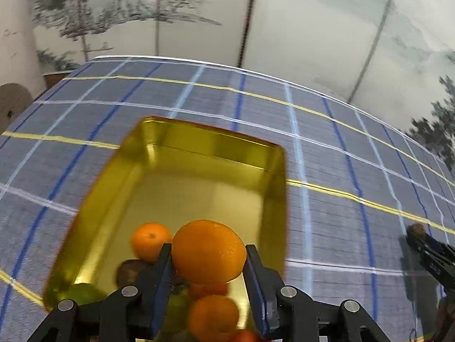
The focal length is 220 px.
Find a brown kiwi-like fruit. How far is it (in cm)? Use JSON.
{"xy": [129, 270], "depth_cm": 16.1}
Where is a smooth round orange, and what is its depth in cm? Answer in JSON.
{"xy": [207, 253], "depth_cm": 9.3}
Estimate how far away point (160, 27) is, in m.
0.821
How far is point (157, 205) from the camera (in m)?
0.230
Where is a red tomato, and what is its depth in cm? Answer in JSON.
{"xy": [198, 291], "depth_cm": 16.0}
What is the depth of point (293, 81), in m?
0.750
